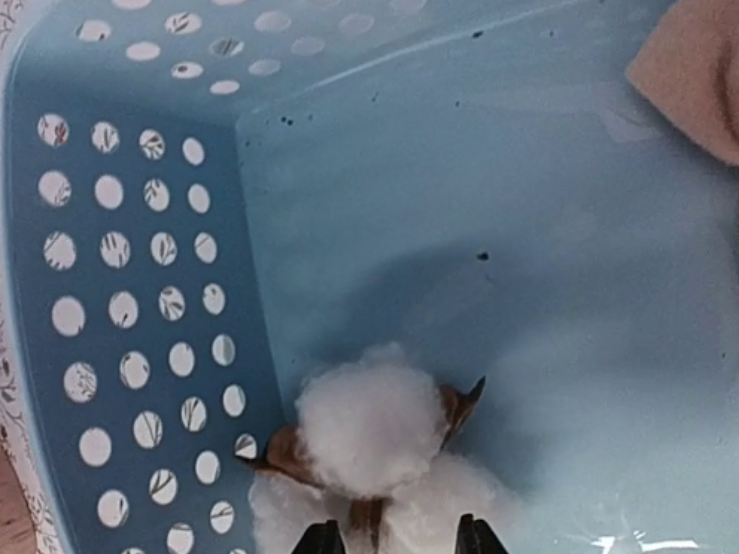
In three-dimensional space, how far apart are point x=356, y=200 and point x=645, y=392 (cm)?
9.3 centimeters

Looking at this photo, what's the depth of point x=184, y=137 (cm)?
14.0 centimeters

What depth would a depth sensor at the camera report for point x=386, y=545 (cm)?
10.8 centimeters

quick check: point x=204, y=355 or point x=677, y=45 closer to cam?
Point x=677, y=45

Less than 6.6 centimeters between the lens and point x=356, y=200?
No

